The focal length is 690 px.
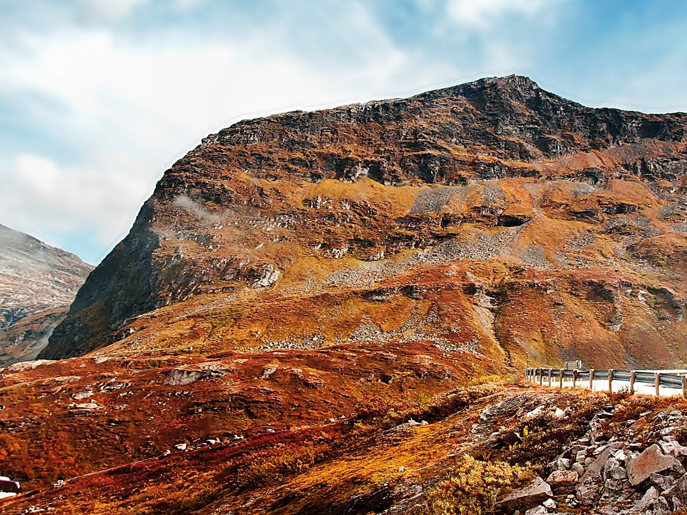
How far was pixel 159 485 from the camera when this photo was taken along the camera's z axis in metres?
48.7

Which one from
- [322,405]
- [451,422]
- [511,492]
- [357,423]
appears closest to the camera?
[511,492]

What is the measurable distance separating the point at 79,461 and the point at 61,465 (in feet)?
5.18

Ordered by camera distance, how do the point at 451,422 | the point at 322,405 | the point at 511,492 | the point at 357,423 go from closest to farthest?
1. the point at 511,492
2. the point at 451,422
3. the point at 357,423
4. the point at 322,405

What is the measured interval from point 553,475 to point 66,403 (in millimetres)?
70143

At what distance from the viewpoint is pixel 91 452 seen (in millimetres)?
70242

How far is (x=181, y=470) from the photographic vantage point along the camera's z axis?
50.9 meters

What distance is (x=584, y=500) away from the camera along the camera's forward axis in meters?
18.8

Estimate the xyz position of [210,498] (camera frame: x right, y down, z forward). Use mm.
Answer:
(-7354, 14069, 40806)

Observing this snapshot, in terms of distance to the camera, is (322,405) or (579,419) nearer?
(579,419)

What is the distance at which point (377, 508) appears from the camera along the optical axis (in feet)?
90.7

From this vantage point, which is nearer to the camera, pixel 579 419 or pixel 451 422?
pixel 579 419

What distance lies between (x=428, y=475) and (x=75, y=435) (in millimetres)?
55298

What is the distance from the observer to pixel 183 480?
156 feet

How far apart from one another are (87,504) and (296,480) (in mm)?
18090

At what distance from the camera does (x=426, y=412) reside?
135 ft

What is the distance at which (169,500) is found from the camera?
140 ft

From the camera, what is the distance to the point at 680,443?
58.3 ft

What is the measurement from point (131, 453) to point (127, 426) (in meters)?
5.11

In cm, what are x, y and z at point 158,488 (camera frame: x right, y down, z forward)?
(-1193, 1560, 4749)

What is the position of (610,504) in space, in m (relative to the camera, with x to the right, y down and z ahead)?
(7.13, 6.59, 17.58)

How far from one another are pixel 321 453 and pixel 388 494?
13897 mm

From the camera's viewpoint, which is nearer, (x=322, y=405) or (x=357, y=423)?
(x=357, y=423)
